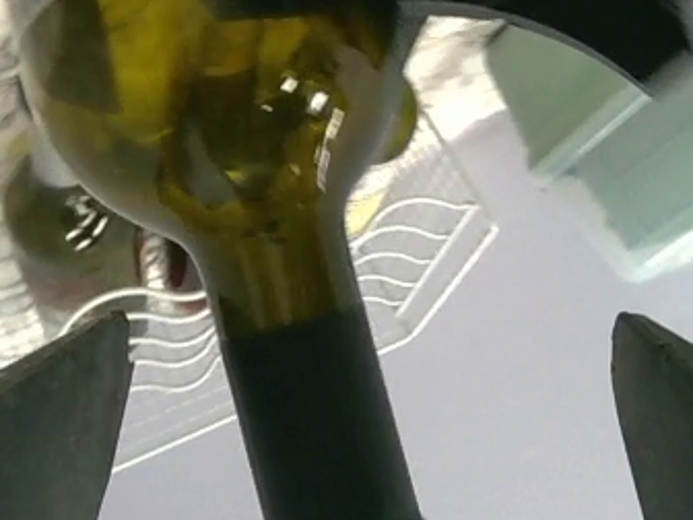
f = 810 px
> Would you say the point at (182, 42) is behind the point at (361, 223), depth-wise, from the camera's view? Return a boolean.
False
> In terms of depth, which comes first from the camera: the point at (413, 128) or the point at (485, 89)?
point at (413, 128)
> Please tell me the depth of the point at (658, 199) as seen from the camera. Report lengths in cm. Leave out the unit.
53.2
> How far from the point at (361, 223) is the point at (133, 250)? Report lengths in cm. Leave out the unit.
17.4
